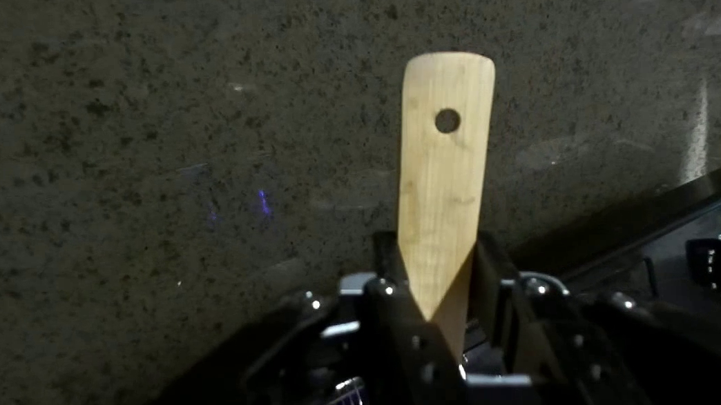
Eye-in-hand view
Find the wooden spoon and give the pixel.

column 445, row 180

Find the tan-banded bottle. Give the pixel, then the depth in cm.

No tan-banded bottle in view, so I can't say.

